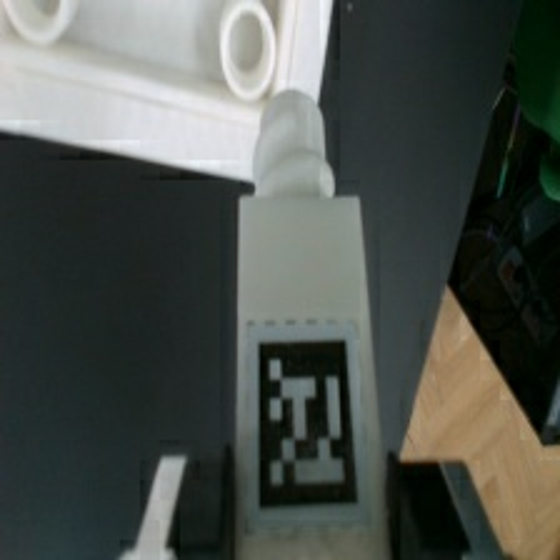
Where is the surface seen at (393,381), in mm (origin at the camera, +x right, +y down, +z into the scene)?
(102, 55, 366)

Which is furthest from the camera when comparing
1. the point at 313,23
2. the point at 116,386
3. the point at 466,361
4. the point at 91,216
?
the point at 466,361

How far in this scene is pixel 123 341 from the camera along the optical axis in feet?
0.988

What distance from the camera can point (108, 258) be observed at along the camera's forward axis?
28.1 cm

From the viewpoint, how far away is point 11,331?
0.924 ft

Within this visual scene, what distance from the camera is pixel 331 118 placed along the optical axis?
0.933 feet

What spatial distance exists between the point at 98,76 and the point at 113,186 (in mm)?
55

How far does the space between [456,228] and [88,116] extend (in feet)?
0.916

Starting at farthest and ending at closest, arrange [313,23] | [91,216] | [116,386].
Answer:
[116,386]
[91,216]
[313,23]

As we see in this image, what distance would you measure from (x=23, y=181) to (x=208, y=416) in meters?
0.166

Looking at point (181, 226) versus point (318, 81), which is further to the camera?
point (181, 226)

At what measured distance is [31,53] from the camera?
0.214 metres

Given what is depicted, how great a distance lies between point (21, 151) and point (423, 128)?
10.94 inches

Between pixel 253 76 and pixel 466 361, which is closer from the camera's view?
pixel 253 76

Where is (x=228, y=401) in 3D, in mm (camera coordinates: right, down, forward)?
(-47, 60, 336)

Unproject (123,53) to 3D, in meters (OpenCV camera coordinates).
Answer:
(-0.098, -0.076, 0.242)

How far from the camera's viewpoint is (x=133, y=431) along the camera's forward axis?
325mm

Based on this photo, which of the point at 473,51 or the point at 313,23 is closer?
the point at 313,23

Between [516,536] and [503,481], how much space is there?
9.33 inches

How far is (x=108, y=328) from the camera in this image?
0.970 ft

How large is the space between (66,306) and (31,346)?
0.032 metres

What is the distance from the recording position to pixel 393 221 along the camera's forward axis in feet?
1.045

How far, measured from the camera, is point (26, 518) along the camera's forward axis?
1.078ft
